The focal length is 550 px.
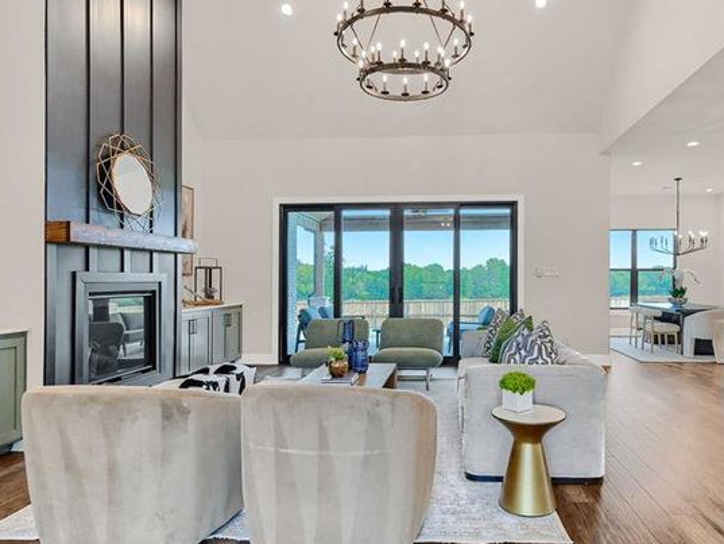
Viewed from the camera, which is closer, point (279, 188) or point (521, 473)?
point (521, 473)

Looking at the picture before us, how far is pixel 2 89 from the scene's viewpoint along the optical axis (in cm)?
412

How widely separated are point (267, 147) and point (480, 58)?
323cm

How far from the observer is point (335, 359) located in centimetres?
435

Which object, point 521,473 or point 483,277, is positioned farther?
point 483,277

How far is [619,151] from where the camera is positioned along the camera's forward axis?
279 inches

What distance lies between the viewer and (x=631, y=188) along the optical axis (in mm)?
9960

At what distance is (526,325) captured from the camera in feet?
11.9

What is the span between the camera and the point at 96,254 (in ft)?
14.5

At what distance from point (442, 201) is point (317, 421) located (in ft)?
19.2

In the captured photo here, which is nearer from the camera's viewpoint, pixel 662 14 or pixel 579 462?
pixel 579 462

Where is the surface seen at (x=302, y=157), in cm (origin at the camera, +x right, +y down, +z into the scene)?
(-78, -161, 797)

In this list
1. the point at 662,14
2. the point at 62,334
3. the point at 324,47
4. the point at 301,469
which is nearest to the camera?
the point at 301,469

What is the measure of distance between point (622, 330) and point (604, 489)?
897 cm

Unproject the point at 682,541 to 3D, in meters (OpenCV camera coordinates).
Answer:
(1.48, 1.25, 2.35)

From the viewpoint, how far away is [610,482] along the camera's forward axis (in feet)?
10.2

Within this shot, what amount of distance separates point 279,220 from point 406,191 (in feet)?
6.08

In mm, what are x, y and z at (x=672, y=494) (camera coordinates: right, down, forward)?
(1755, 1256, 2882)

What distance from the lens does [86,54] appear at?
4.40 meters

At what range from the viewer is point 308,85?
7.18 metres

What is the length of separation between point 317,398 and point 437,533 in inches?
38.0

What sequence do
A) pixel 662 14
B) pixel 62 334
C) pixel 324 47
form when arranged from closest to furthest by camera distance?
pixel 62 334 → pixel 662 14 → pixel 324 47

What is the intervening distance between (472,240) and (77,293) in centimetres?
500
